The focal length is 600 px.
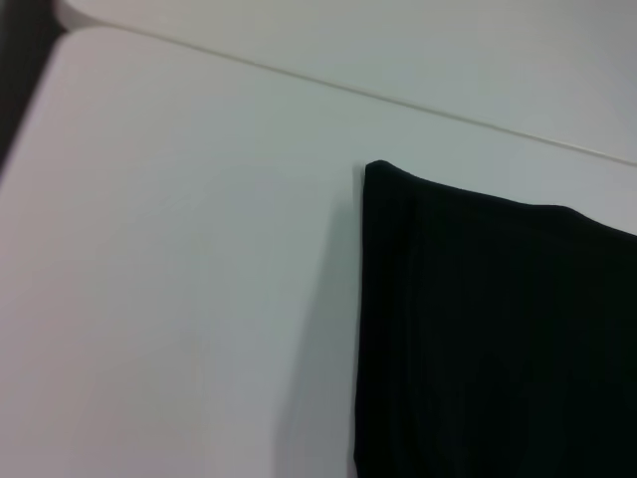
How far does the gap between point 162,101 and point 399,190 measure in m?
0.132

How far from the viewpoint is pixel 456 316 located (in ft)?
0.940

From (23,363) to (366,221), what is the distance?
0.546 feet

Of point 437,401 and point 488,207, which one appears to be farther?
point 488,207

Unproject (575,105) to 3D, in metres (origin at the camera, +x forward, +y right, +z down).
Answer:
(0.442, 0.190, -0.099)

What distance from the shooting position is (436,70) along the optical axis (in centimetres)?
41.7

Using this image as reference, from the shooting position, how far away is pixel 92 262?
0.796 ft

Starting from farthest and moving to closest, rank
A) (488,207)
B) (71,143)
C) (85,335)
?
(488,207) > (71,143) > (85,335)

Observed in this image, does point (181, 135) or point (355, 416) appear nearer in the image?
point (355, 416)

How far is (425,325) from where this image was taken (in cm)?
27.3

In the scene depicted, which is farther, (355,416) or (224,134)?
(224,134)

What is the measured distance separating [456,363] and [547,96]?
0.254m

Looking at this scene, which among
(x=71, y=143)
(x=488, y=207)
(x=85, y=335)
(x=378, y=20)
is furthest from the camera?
(x=378, y=20)

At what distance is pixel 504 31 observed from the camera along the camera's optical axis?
18.99 inches

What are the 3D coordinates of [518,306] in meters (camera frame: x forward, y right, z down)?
(0.307, 0.104, 0.032)

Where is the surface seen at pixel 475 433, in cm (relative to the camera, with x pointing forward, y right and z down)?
(25.5, 6.8, 8.0)

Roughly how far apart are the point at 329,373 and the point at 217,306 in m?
0.053

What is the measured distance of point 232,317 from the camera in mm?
247

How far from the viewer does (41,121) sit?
11.05 inches

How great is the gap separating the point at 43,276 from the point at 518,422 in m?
0.206

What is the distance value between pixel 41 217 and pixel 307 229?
0.378ft

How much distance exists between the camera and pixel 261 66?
35.9 cm

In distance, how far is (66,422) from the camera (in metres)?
0.201
